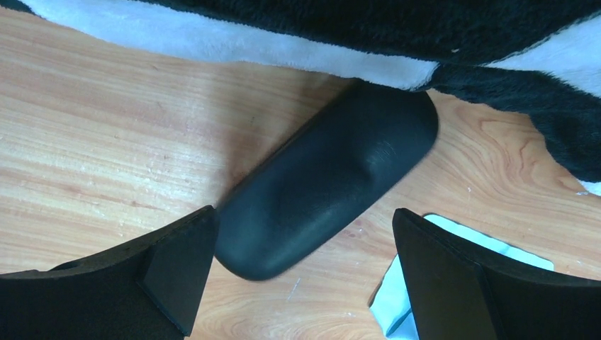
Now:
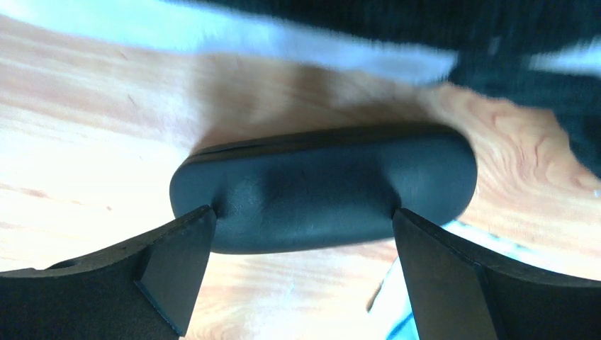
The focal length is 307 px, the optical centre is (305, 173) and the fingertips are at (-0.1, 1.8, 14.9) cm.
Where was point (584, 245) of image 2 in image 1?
[572, 243]
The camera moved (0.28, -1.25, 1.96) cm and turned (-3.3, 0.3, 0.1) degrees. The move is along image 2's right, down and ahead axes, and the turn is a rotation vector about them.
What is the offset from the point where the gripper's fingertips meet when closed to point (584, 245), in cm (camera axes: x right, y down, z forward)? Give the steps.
In image 1: (572, 243)
Lens distortion: small
Corrected for the turn = (572, 243) rotated by (3.3, -0.3, -0.1) degrees = (566, 224)
Shift in y = 224 − 245 = -21 px
Pixels from centre = 224 − 173 = 51 px
Depth = (focal length × move down − pixels from centre × move ahead) ÷ shift = (307 × (-1.25) − 51 × 1.96) ÷ (-21) = (-383.75 − 99.96) ÷ (-21) = -483.71 ÷ (-21) = 23.0 cm
Right of the camera ≈ 21.2 cm
Down from the camera ≈ 5.5 cm
From the fingertips = (right, down, depth) − fingertips = (21.2, 5.5, 23.0) − (-0.1, 1.8, 14.9) = (21.3, 3.7, 8.1) cm
Is that point where the fingertips would close? no
